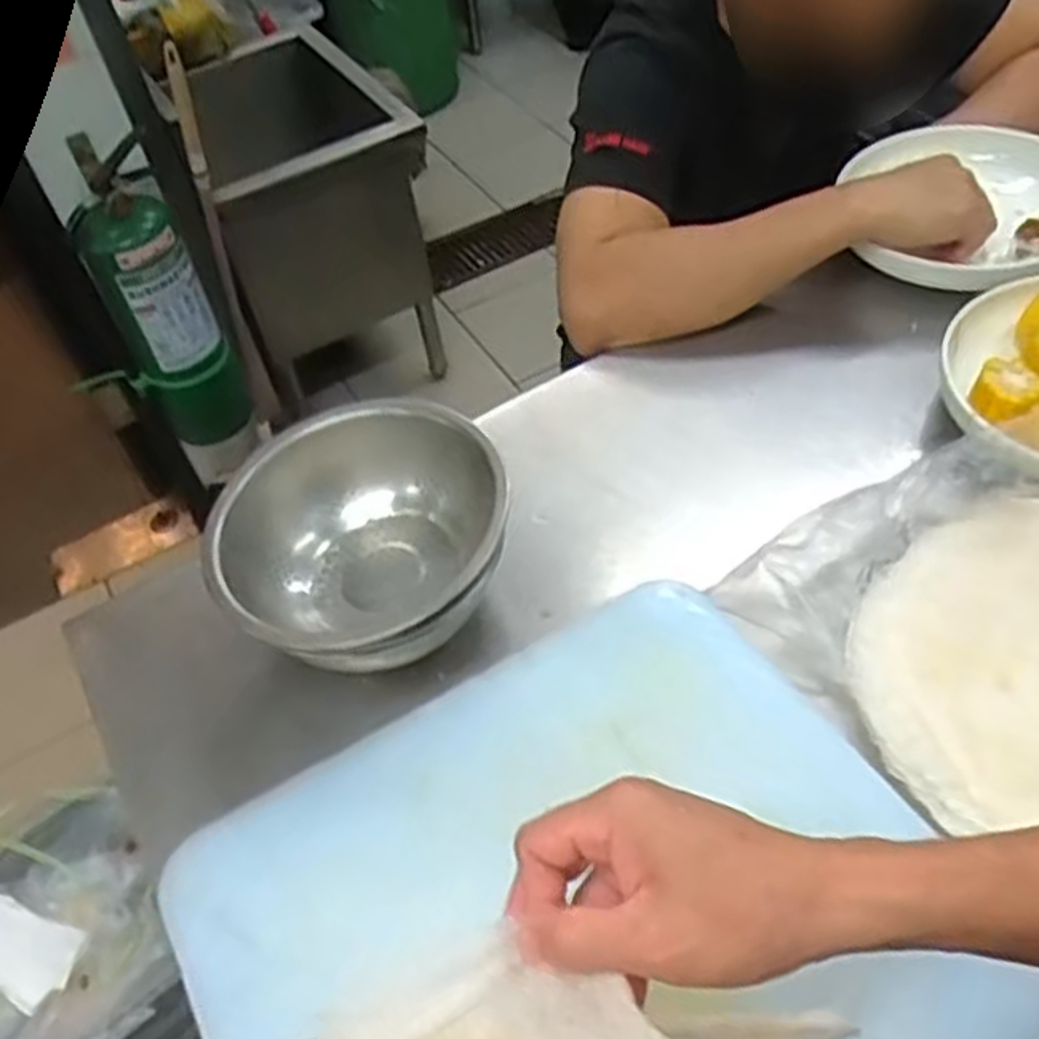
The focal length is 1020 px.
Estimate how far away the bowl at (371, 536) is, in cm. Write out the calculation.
Edges: (203, 536), (505, 536)
True size ≈ 20.6 cm
Size in the image = 505 - 203 = 302 px
Distance from the camera = focal length · true size / size in the image = 1020 · 20.6 / 302 = 69.6 cm
